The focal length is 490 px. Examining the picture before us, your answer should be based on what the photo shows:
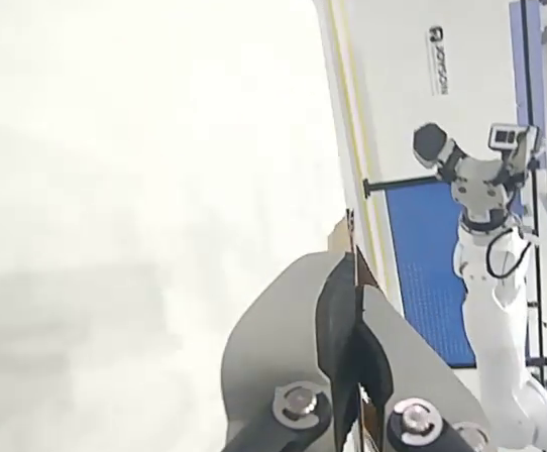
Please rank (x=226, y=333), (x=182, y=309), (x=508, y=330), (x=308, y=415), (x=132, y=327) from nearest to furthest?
(x=308, y=415), (x=132, y=327), (x=182, y=309), (x=226, y=333), (x=508, y=330)

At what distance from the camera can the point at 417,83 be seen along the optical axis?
3181 mm

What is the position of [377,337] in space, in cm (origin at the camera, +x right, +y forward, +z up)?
(2.4, 11.1, -2.6)

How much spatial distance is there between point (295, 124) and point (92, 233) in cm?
43.8

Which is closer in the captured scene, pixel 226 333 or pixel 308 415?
pixel 308 415

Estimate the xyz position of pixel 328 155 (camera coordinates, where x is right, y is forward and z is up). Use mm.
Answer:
(95, 853, 120)

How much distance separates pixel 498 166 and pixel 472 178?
0.109ft

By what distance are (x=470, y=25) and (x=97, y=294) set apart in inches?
126.12

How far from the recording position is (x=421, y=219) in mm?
3408

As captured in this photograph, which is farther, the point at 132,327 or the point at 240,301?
the point at 240,301

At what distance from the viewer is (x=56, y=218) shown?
0.320 m

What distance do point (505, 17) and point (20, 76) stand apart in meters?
3.205

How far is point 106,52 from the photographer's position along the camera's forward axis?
386 mm

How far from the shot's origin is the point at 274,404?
0.088 m

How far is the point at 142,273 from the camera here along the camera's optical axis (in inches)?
15.25

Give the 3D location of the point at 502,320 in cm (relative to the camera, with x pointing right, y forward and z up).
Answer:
(33.9, 66.9, -13.7)

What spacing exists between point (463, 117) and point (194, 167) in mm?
3011

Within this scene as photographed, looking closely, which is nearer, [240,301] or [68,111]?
[68,111]

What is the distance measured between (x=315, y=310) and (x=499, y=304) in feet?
2.110

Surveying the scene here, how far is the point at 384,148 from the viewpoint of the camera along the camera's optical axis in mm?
3397

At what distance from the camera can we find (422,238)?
11.284ft

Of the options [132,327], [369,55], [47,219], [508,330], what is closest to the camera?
[47,219]

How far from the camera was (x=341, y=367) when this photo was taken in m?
0.113
